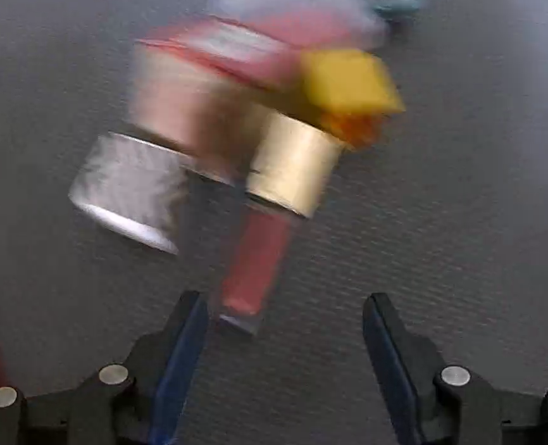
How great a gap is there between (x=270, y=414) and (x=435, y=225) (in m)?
0.129

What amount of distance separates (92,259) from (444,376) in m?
0.158

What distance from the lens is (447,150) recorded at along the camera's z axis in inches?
8.60

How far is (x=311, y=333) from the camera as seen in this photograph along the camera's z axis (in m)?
0.174

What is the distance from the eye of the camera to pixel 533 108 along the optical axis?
0.245 m

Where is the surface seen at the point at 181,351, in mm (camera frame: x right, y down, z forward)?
(-22, 32, 90)

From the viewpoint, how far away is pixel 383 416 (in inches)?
6.46

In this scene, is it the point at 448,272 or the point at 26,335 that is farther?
the point at 448,272

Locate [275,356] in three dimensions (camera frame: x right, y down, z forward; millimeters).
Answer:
(0, 61, 168)

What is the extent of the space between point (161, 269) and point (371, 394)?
0.114 meters

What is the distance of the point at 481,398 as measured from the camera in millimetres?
67

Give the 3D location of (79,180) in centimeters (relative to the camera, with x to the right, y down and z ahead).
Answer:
(-10.1, -2.0, 18.4)

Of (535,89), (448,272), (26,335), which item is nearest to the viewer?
(26,335)

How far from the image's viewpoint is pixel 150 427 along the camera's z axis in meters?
0.069

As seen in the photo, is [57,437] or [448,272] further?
[448,272]

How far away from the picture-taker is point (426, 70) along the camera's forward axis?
23.9 cm

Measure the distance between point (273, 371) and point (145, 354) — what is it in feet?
0.305

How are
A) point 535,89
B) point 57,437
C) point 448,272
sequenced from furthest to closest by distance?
point 535,89
point 448,272
point 57,437

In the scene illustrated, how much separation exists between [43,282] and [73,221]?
1.36 inches

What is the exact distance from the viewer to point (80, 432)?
2.37 inches

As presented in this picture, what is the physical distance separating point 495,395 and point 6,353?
19.7 centimetres

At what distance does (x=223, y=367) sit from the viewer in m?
0.164
